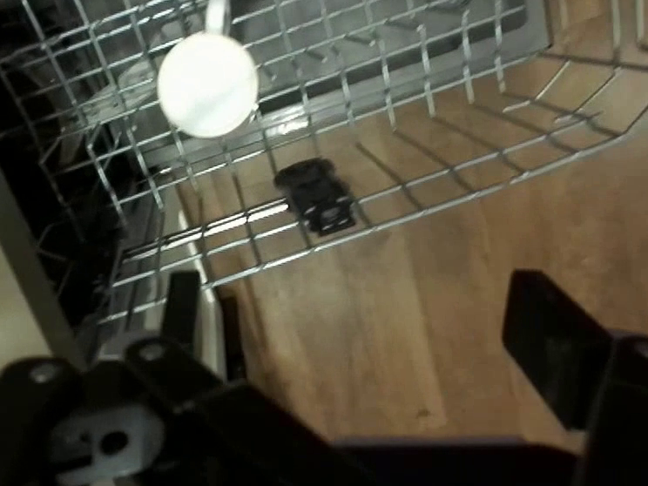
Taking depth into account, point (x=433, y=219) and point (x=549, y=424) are 0.64 metres apart.
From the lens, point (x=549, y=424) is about 1.65 metres away.
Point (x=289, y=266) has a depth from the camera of 1.36 metres.
